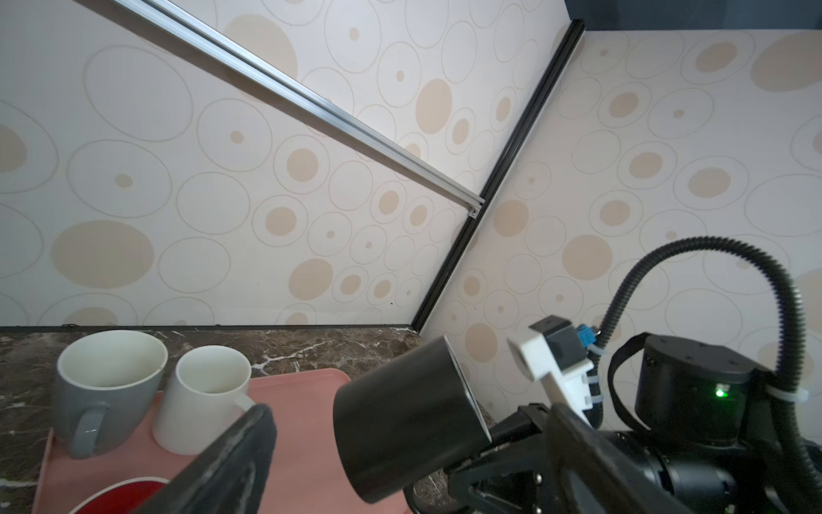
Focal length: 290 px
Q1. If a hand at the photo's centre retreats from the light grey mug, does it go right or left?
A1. right

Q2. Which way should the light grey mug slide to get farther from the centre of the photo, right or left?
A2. left

